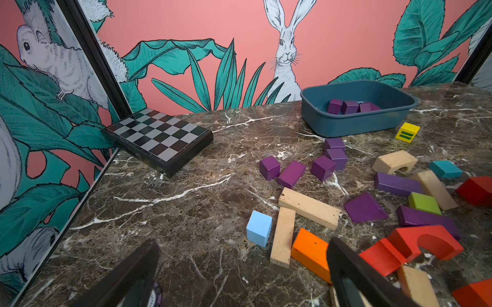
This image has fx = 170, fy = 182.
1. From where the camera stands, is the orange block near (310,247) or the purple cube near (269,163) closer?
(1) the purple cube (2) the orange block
2
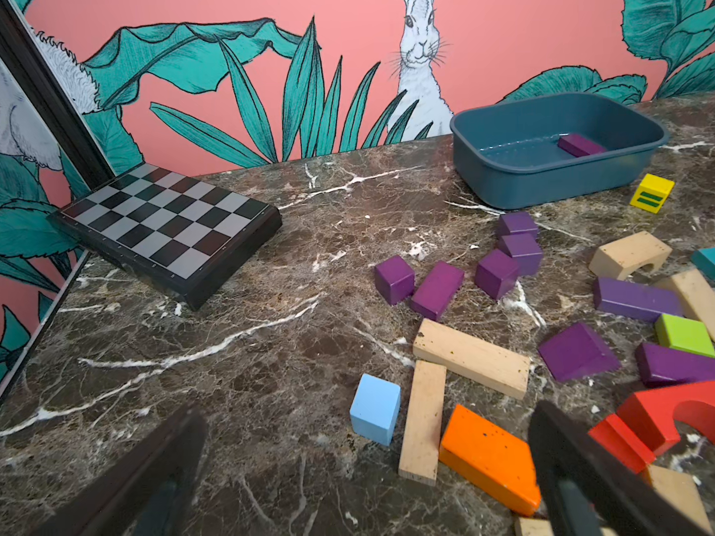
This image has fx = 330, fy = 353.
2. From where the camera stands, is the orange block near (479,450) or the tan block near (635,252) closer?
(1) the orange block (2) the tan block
1
